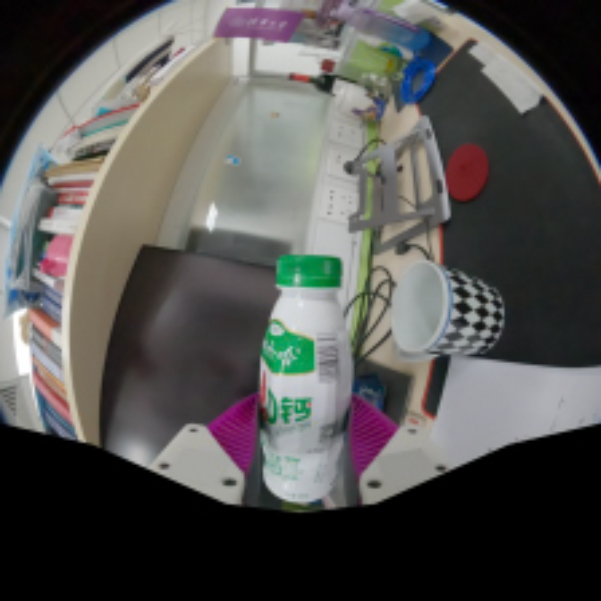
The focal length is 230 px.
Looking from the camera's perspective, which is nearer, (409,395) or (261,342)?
(409,395)

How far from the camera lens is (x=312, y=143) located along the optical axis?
50.2cm

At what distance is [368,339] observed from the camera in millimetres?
436

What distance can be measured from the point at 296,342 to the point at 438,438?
0.221m

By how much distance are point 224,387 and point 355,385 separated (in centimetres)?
20.3

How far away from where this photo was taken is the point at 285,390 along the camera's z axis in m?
0.105

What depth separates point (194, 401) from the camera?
299mm

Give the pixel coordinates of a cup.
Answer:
(444,307)

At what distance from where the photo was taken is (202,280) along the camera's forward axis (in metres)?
0.363

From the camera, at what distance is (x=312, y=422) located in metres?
0.106

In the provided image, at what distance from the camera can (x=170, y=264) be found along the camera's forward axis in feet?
1.172

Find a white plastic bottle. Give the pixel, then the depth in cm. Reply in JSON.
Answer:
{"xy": [304, 376], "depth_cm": 10.4}

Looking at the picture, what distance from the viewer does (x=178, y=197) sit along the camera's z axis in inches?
16.74

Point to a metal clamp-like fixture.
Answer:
[398,167]

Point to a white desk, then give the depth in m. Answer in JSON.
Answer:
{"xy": [269, 167], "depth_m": 0.480}

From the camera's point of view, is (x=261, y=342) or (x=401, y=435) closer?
(x=401, y=435)

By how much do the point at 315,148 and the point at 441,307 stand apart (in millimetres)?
498

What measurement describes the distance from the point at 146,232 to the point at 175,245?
0.240 feet

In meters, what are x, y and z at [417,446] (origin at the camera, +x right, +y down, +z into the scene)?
(0.047, 0.060, 0.073)

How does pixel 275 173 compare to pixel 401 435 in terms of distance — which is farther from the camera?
pixel 275 173

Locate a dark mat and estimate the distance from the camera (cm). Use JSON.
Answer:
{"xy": [189, 317], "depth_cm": 33.9}

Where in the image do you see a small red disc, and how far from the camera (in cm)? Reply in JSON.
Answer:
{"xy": [473, 173], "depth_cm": 18.8}

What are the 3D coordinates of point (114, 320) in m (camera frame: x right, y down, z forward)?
(-0.318, 0.036, 0.298)
